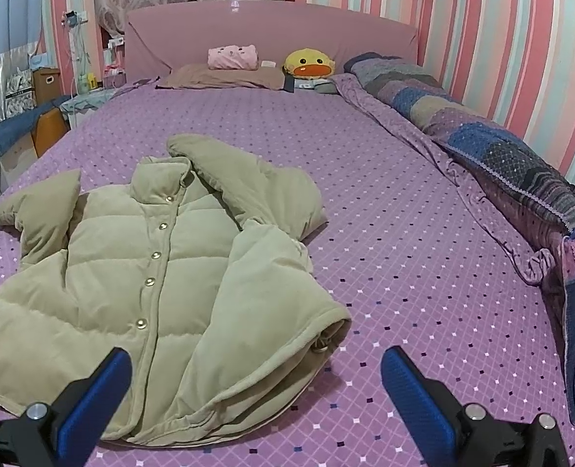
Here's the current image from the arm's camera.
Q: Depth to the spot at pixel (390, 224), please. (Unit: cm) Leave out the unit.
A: 63.1
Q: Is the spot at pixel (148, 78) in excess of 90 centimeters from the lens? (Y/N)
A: Y
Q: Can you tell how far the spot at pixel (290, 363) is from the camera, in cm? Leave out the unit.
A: 25.0
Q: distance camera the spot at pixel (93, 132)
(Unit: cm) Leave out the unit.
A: 92.5
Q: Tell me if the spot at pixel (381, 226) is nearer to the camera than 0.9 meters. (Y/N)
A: Y
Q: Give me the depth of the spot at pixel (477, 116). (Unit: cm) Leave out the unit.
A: 89.5
